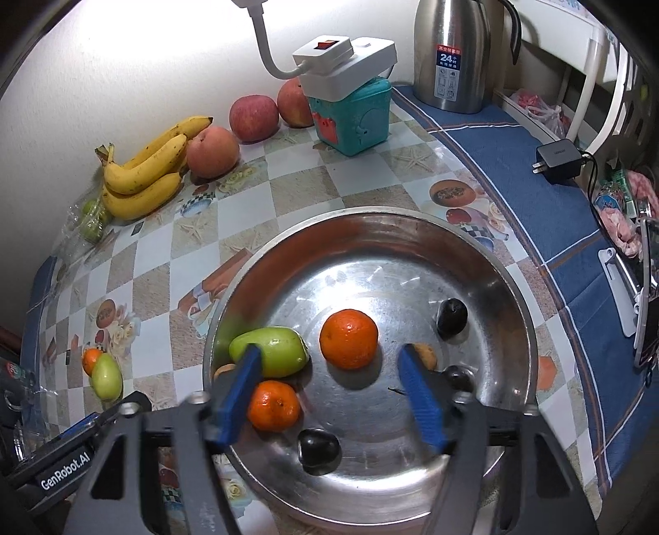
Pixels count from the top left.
Does the steel bowl at 390,264 appear to the left or to the right of the green mango at 284,352 in the frame?
Answer: Right
Would you say the orange at 349,335 is narrower than 20 mm? Yes or no?
Answer: No
In the camera's frame, what displacement brings the orange at 349,335 to where the green mango at 284,352 is? Give left/right, up/down and forward/back.
Answer: Left by 41 mm, down by 13 mm, forward by 5 mm
Is the green mango at 284,352 supposed to come closer to the camera or go farther from the camera to get to the steel kettle at 449,84?
Answer: Farther
in the image, relative to the green mango at 284,352, is the steel kettle at 449,84 left or right?
Answer: Right
